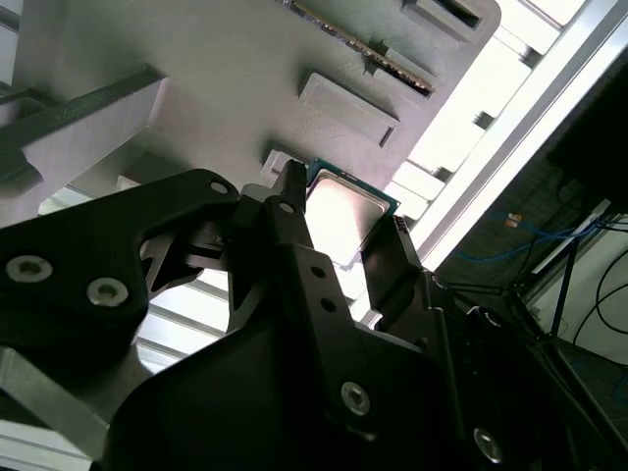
**Depth reading at the grey fixture block @ (321, 93) in centimeters? A rough figure will do. Number only.**
21

**Please, the length of the grey fixture block @ (321, 93) in centimeters? A rough figure will do. Number only.**
6

